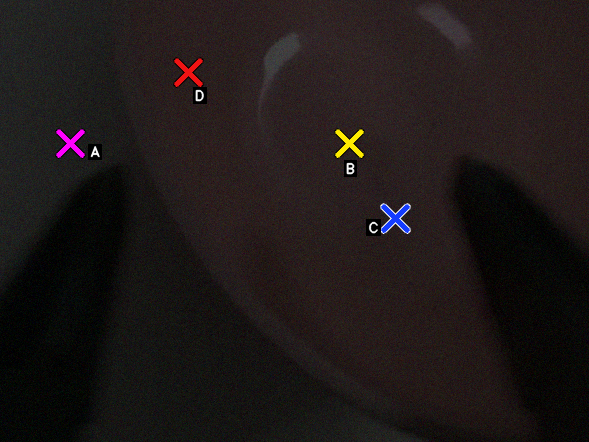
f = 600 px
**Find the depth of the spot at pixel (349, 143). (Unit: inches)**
~6.8 inches

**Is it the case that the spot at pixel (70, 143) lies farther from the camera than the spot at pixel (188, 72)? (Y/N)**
Y

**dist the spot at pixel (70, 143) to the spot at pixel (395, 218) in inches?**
~3.7 inches

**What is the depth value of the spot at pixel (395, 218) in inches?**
~6.7 inches

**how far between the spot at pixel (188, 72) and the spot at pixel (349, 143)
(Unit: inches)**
~2.2 inches

